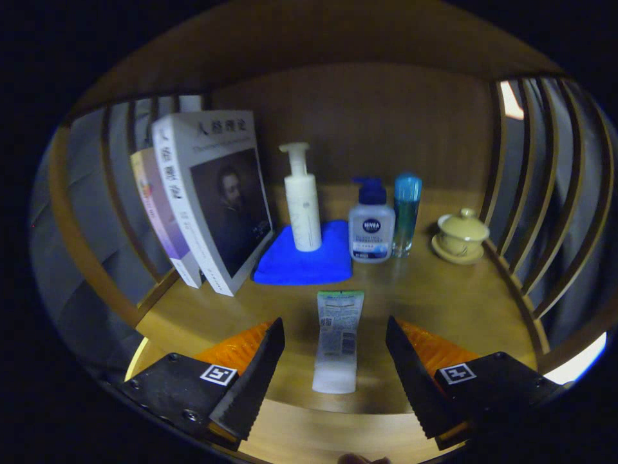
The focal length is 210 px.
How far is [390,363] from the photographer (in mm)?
151

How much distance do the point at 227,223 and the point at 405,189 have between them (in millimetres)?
227

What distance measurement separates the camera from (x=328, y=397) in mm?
130

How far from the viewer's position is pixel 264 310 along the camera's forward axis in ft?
0.792

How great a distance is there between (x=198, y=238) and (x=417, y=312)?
26.8 centimetres

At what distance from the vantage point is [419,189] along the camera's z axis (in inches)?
8.92

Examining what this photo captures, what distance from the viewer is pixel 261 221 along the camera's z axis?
342 millimetres

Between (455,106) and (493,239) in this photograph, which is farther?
(493,239)

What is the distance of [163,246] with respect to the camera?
9.72 inches

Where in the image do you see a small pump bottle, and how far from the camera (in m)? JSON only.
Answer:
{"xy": [371, 225], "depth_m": 0.254}

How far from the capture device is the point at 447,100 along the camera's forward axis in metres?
0.214

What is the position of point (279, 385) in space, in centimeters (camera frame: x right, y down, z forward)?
(-3.6, 16.4, 14.6)

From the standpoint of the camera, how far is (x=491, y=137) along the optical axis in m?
0.214

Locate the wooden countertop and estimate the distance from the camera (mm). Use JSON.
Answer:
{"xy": [436, 303], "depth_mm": 203}

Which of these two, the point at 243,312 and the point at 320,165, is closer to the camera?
the point at 243,312

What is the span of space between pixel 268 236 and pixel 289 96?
28.7 centimetres

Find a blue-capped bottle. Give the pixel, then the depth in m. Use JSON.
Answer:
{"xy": [405, 212], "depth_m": 0.248}

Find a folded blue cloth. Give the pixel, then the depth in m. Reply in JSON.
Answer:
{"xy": [306, 258], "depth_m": 0.293}

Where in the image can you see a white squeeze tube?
(337, 341)

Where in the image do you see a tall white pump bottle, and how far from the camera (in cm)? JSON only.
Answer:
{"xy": [302, 200], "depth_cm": 28.2}

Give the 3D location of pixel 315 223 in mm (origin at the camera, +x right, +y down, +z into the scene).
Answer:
(9, -13, 305)

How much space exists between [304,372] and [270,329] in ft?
0.286

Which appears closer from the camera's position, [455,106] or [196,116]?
[196,116]
